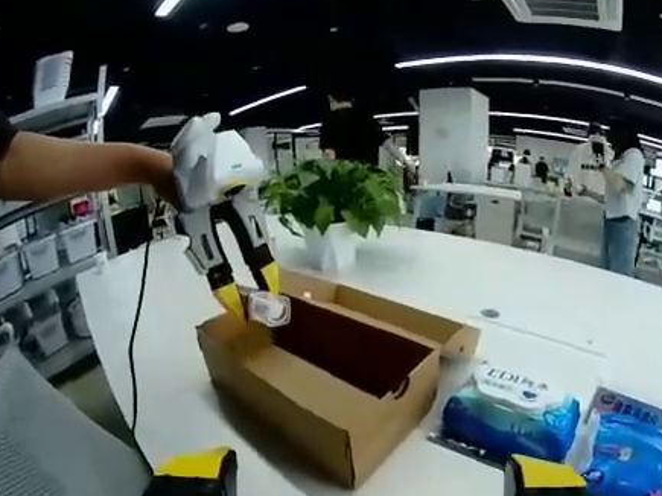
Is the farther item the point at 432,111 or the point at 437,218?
the point at 432,111

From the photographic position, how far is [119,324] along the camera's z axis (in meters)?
0.647

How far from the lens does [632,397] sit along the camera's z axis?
0.217 metres

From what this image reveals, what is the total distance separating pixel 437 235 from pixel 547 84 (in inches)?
193.72

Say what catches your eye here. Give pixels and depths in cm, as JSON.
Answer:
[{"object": "blue plastic tissue pack", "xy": [510, 417], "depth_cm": 24.8}, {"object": "pump bottle", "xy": [273, 311], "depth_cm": 29.1}, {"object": "shoe box", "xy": [323, 388], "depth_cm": 40.1}, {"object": "green leafy potted plant", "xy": [329, 198], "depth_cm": 79.2}]

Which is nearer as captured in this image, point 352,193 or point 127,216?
point 352,193

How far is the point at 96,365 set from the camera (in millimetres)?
1779

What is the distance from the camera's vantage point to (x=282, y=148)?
6.334 meters

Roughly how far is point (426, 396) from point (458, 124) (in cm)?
556.4

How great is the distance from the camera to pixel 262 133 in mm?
6284

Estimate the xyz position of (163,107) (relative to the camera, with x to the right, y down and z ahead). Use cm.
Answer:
(-302.1, -264.2, 485.3)

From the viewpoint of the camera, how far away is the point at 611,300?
1.908ft

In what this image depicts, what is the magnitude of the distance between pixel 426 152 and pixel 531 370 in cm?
547.2

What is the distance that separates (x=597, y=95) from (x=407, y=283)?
19.040ft

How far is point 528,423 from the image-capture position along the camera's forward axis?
0.233 meters

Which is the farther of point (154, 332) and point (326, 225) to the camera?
point (326, 225)

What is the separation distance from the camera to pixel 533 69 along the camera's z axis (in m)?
3.655

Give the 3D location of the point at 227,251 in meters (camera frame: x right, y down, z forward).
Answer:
(-0.389, 0.004, 1.171)
